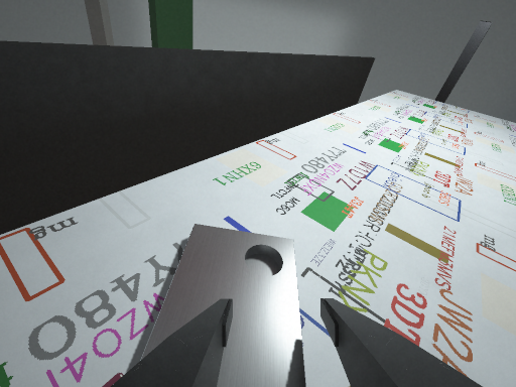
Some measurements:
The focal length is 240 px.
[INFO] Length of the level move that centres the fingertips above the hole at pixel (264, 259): 0.052m
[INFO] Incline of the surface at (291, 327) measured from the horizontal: 0°
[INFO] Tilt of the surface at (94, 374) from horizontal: 0°
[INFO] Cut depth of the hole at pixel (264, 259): 0.013m
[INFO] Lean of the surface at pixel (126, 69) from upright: 0°
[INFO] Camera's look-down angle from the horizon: 35°
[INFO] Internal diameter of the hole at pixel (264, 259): 0.035m
